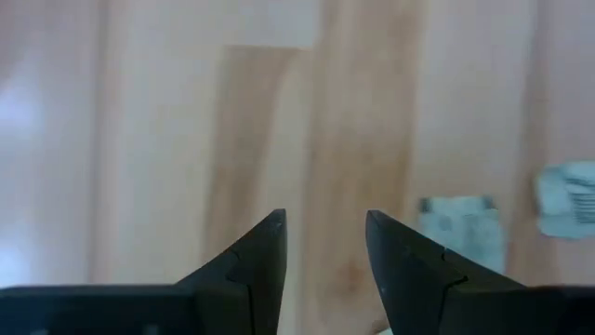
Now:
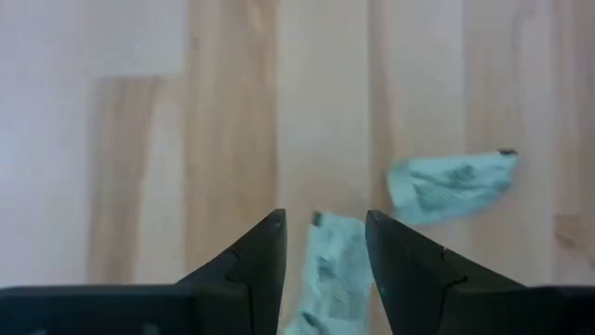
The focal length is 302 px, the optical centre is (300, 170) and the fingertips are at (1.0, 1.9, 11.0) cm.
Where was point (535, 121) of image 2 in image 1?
out of view
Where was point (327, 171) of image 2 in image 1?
[465, 165]
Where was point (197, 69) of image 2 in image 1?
[330, 44]
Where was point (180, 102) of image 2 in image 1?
[308, 80]
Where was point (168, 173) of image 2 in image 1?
[290, 153]
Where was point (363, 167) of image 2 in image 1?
[508, 167]
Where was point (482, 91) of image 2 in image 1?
out of view
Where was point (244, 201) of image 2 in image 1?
[367, 188]
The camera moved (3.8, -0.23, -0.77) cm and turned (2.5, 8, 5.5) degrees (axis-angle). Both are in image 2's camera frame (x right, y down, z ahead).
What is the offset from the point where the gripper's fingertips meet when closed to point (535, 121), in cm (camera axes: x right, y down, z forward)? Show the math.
Same point in image 1: out of view, so can't triangulate
Depth: about 14.6 cm
Right of the camera = (x - centre x) * depth / focal length = (535 - 300) * 14.6 / 302 = 11.4 cm
Down from the camera = (y - centre y) * depth / focal length = (121 - 170) * 14.6 / 302 = -2.4 cm
From the fingertips = (right, down, depth) - fingertips = (11.4, -2.4, 14.6) - (1.0, 1.9, 11.0) = (10.4, -4.3, 3.6) cm
Would the fingertips close on that exact spot? no
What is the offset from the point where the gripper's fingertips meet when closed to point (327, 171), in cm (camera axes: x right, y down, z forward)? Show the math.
Same point in image 1: (465, 165)
Lens distortion: small
Corrected for the turn = (465, 165) rotated by (-2.5, -8, -5.5) degrees = (413, 165)
Disparity in x = 413 - 327 = 86 px
Pixels from centre = 413 - 300 = 113 px
Depth = (focal length * move right - pixels from centre * move ahead) / disparity = (302 * 3.8 - 113 * (-0.77)) / 86 = (1147.6 - (-87.01)) / 86 = 1234.61 / 86 = 14.4 cm
Right of the camera = (x - centre x) * depth / focal length = (327 - 300) * 14.4 / 302 = 1.3 cm
Down from the camera = (y - centre y) * depth / focal length = (171 - 170) * 14.4 / 302 = 0.0 cm
From the fingertips = (right, down, depth) - fingertips = (1.3, 0.0, 14.4) - (1.0, 1.9, 11.0) = (0.3, -1.9, 3.4) cm
Would the fingertips close on that exact spot? no
